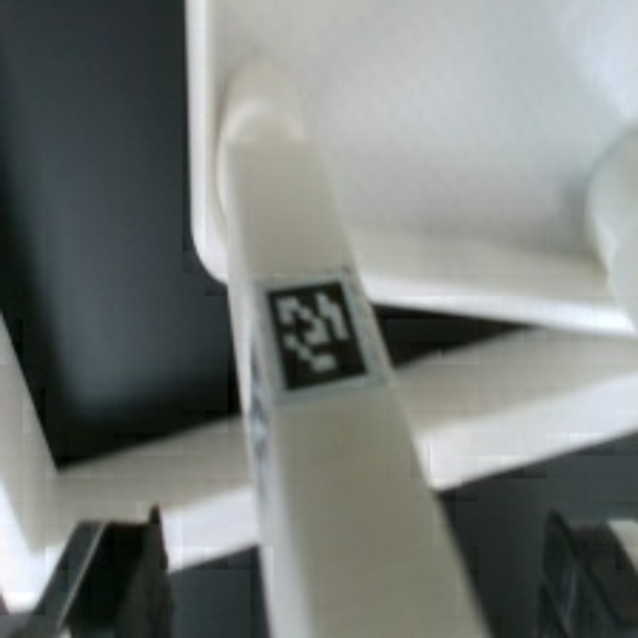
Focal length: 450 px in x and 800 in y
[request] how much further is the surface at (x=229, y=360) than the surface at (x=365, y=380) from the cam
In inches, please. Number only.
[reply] 5.1
